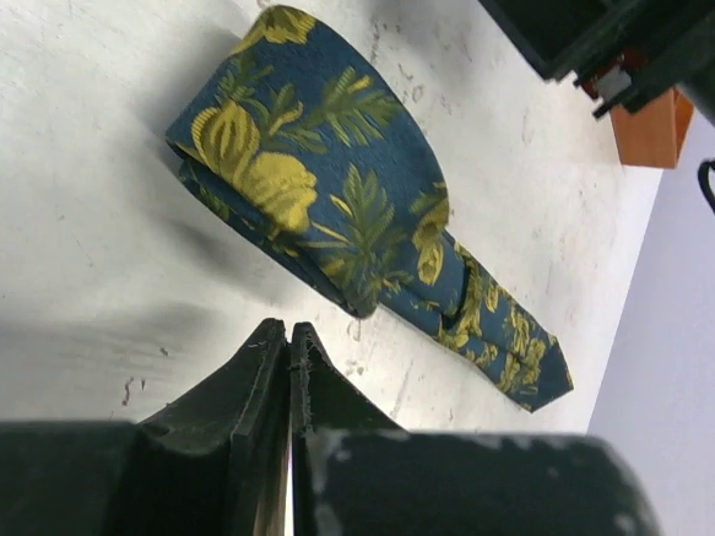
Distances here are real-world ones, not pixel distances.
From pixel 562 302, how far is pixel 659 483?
0.40 meters

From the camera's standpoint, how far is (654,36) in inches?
6.48

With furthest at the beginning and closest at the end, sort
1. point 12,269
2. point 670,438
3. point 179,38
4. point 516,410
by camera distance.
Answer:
1. point 670,438
2. point 516,410
3. point 179,38
4. point 12,269

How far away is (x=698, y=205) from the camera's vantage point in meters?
0.81

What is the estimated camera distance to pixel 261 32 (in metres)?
0.13

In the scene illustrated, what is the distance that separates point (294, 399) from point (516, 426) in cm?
43.9

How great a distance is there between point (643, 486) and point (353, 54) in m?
0.80

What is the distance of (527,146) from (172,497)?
1.195 feet

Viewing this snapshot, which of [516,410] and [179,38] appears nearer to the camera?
[179,38]

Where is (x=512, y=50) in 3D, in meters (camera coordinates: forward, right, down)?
(0.320, 0.090, -0.127)

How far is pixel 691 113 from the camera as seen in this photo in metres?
0.56

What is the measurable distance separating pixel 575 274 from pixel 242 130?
0.47m

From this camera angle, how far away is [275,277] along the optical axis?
19.8 centimetres

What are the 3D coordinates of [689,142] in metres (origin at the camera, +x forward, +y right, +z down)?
(0.835, 0.493, -0.187)

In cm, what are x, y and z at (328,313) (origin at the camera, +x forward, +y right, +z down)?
(22.7, -1.3, 1.9)

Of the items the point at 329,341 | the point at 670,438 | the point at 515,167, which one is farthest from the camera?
the point at 670,438

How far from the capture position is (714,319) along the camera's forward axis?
76.1 cm

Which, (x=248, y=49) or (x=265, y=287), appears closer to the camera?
(x=248, y=49)

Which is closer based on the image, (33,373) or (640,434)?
(33,373)

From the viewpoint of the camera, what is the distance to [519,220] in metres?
0.38

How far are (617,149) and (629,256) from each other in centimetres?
21.9

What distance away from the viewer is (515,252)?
1.280 ft

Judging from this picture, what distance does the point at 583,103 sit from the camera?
1.453 ft
